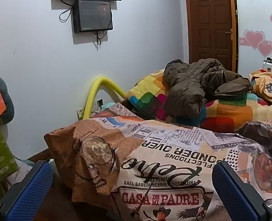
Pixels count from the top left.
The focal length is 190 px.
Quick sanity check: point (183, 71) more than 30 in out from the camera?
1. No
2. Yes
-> 2
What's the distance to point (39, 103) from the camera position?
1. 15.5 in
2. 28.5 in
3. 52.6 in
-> 3
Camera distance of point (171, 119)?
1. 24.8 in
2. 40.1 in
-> 2
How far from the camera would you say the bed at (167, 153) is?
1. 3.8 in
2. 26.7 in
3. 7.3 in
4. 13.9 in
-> 2
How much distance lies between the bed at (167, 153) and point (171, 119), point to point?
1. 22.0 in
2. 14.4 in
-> 2
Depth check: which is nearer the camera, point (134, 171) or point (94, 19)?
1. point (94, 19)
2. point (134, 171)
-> 2
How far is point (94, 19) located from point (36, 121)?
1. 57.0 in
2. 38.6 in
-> 2
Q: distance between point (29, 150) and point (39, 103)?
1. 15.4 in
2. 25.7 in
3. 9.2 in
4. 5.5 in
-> 1
